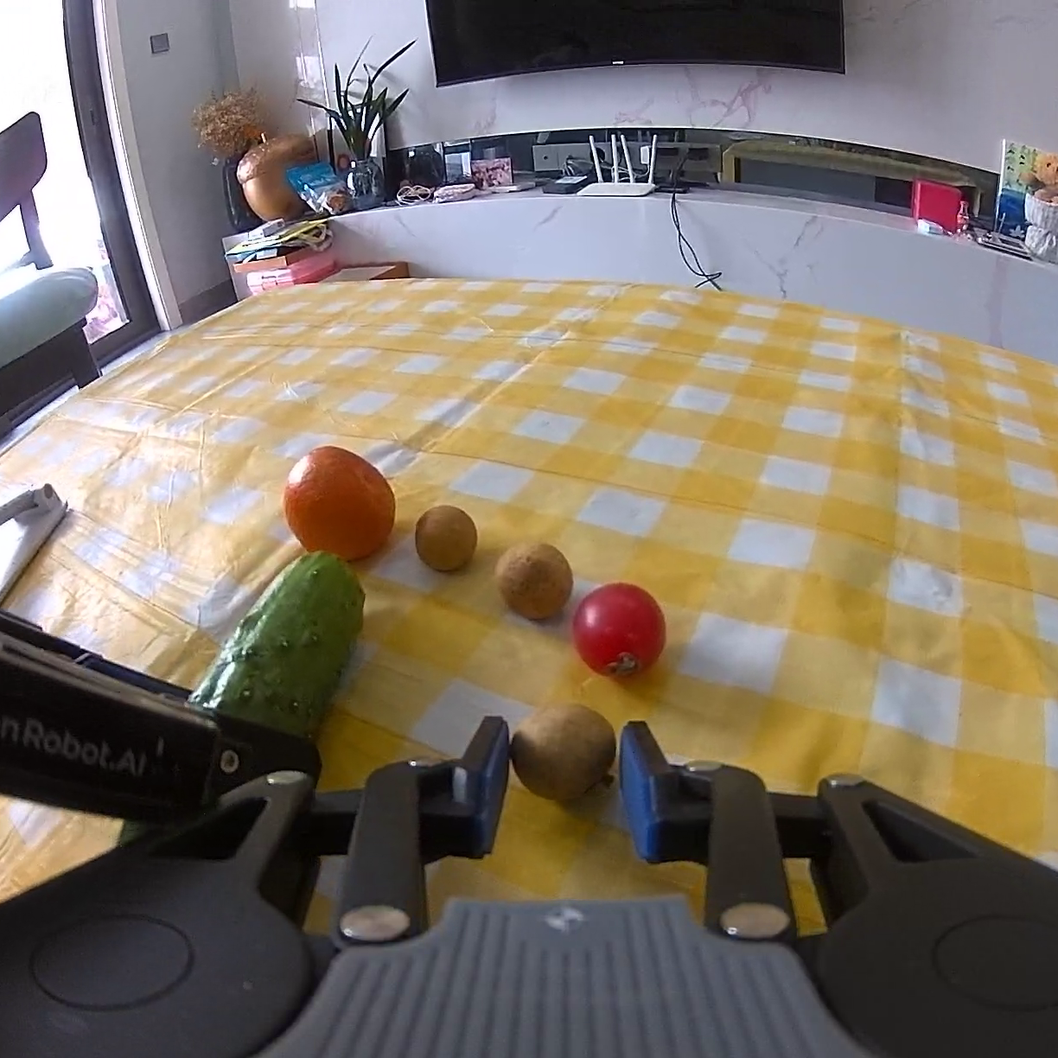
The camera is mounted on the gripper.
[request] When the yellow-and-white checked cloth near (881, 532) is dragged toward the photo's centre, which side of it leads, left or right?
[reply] Left.
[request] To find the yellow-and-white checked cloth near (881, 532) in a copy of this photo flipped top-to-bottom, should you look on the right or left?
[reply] Right.
